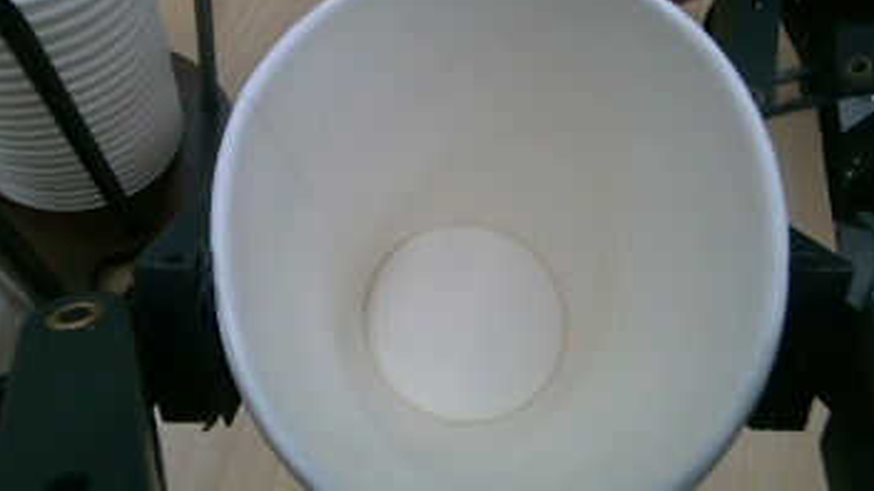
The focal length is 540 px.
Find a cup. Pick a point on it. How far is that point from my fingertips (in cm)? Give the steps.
Where the fingertips would meet: pixel (452, 223), depth ~ 11.2 cm
Cup: pixel (499, 230), depth ~ 11.1 cm
Forward = object depth - fingertip depth = 11.1 - 11.2 = -0.1 cm
Right of the fingertips ~ 1.0 cm
Down from the fingertips ~ 0.1 cm
Distance = sqrt(forward**2 + right**2 + down**2) = sqrt((-0.1)**2 + 1.0**2 + 0.1**2) = 1.0 cm
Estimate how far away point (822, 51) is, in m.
0.128
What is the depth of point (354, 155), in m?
0.090
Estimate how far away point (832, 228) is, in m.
0.290
